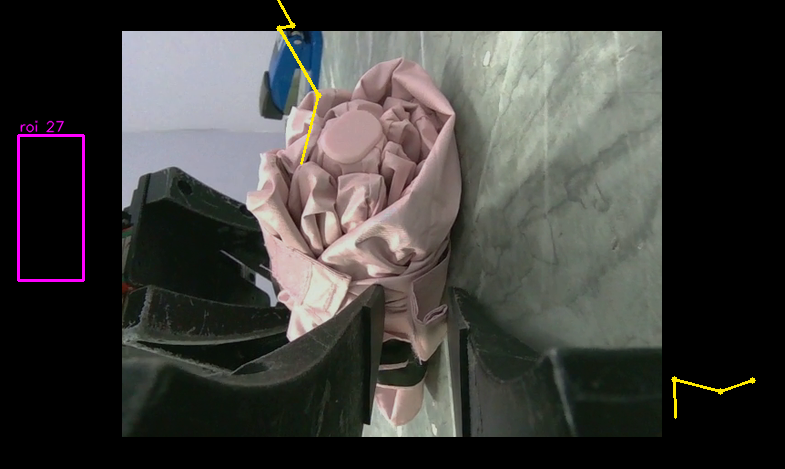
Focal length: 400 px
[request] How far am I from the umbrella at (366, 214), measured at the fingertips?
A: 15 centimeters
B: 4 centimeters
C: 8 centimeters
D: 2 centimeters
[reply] B
